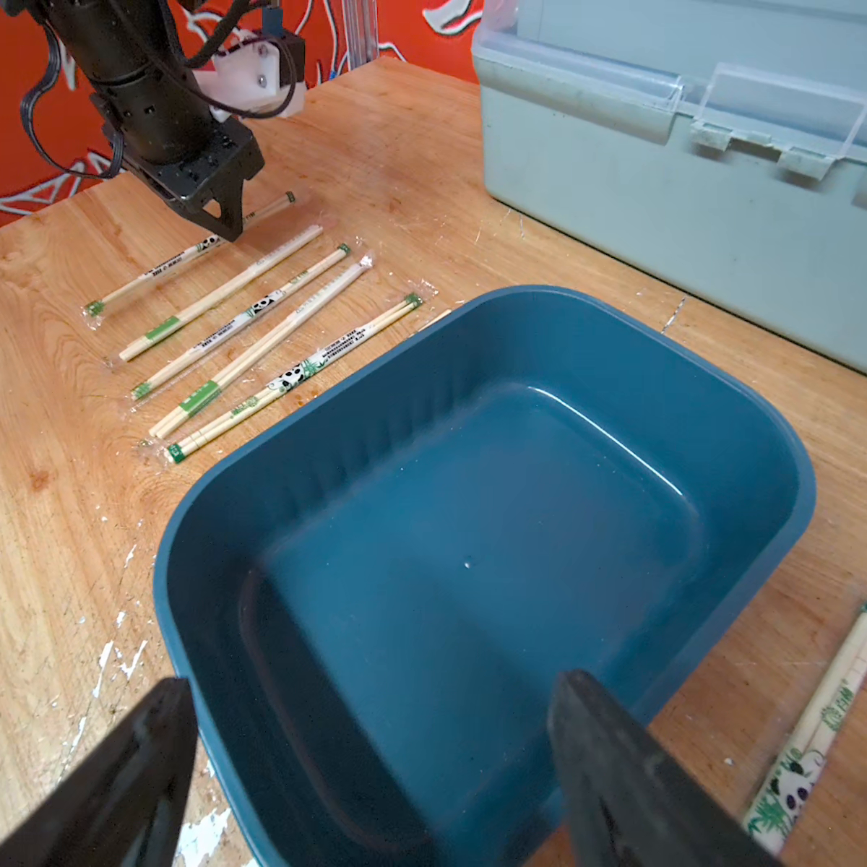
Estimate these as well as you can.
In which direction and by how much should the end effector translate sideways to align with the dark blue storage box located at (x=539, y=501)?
Right by 8.6 cm
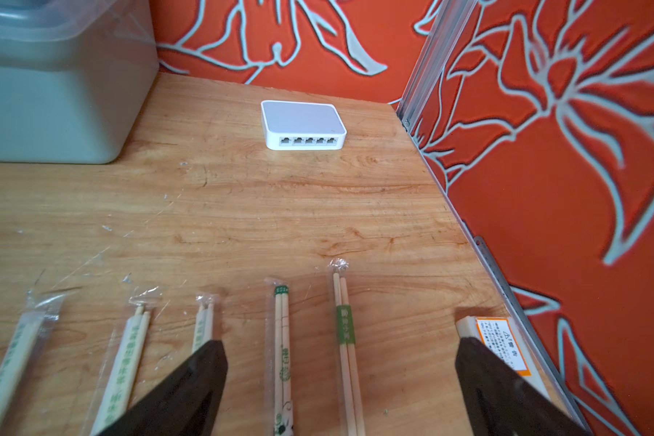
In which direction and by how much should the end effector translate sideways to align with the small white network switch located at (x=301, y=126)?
Left by 5.4 cm
